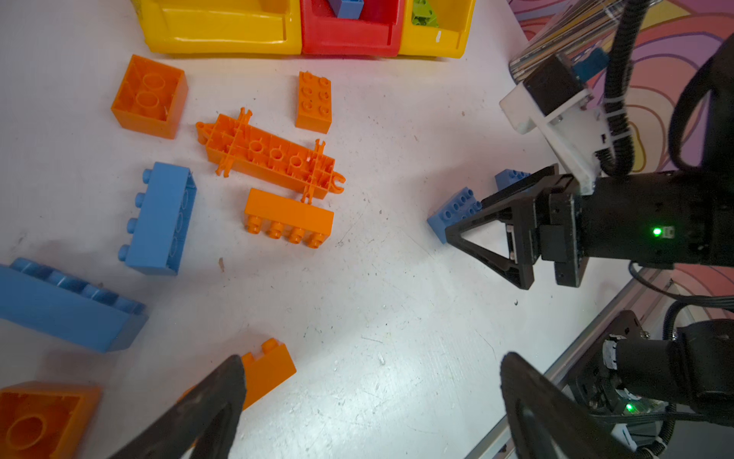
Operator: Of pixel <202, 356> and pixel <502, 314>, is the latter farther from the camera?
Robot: Yes.
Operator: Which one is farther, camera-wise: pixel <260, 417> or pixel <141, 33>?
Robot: Pixel <141, 33> sits farther back.
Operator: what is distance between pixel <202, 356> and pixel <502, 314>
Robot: Somewhere around 29.1 cm.
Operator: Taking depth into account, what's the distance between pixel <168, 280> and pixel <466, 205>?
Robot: Somewhere around 27.9 cm.
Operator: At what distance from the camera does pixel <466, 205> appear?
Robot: Looks like 29.2 cm.
